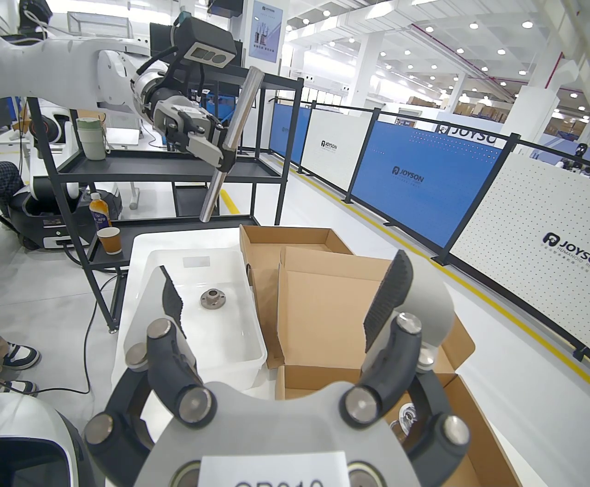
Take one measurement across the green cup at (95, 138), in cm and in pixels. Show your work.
Physical span ≈ 8.5 cm
Edges: (80, 140), (104, 137)
Apparent span = √((104 - 80)² + (140 - 137)²) = 24 px
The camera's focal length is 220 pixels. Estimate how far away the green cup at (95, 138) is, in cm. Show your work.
Depth = focal length × physical span / apparent span = 220 × 8.5 / 24 = 77.9 cm
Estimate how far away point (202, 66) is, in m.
0.285
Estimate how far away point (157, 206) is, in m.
2.156
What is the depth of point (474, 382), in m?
1.011
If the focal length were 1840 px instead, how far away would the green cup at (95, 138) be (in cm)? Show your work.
Depth = focal length × physical span / apparent span = 1840 × 8.5 / 24 = 651.7 cm
